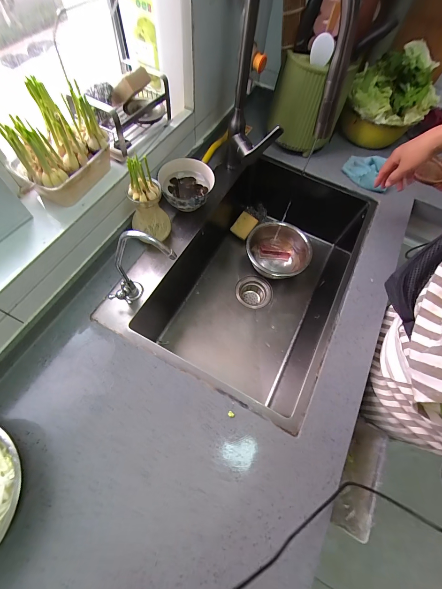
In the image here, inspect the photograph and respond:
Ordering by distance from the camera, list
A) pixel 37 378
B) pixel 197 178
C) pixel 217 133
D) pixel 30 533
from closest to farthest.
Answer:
1. pixel 30 533
2. pixel 37 378
3. pixel 197 178
4. pixel 217 133

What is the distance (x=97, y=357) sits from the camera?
0.48 m

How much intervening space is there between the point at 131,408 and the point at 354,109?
91.4 cm

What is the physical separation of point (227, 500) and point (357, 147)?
0.93 m

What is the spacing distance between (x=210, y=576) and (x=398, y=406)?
392mm

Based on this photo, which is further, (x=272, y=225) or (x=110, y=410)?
(x=272, y=225)

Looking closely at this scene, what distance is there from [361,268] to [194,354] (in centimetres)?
45.0

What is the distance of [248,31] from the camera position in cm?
46.1

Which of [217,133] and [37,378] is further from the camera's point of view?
[217,133]

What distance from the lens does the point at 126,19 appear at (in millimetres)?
474

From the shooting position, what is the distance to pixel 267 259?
0.81 m

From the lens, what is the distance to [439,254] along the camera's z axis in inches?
14.96

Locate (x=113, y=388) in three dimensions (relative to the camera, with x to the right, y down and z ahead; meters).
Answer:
(-0.190, 0.166, 0.462)

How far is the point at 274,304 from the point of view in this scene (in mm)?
756

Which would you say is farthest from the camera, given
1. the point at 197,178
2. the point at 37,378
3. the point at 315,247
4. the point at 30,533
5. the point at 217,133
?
the point at 315,247

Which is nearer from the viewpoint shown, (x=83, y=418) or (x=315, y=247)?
(x=83, y=418)

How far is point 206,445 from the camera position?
17.18 inches

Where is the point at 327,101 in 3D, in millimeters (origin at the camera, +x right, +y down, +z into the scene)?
(174, -314, 426)

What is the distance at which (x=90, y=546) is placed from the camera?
37.0cm

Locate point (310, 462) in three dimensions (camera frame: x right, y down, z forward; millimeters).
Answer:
(146, 276, 429)

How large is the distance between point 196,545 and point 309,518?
0.559ft

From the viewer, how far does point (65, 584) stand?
35.2 cm

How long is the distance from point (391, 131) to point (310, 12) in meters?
0.37
